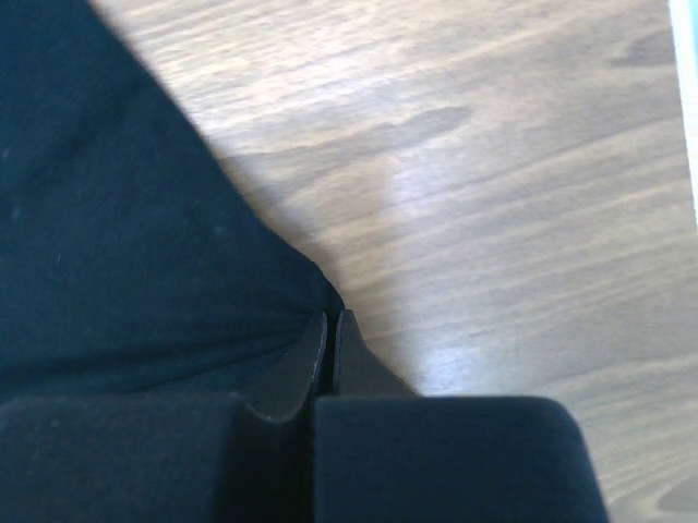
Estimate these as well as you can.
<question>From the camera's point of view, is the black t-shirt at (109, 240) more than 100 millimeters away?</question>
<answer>yes</answer>
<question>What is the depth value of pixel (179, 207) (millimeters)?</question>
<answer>It's roughly 148 millimeters from the lens.</answer>
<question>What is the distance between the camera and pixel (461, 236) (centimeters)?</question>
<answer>That's 15.2 centimeters.</answer>
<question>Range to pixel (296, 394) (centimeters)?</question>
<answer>Somewhere near 8.0 centimeters.</answer>
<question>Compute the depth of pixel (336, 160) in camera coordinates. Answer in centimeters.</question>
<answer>I'd estimate 14.7 centimeters.</answer>
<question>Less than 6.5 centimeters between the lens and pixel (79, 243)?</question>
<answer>no</answer>
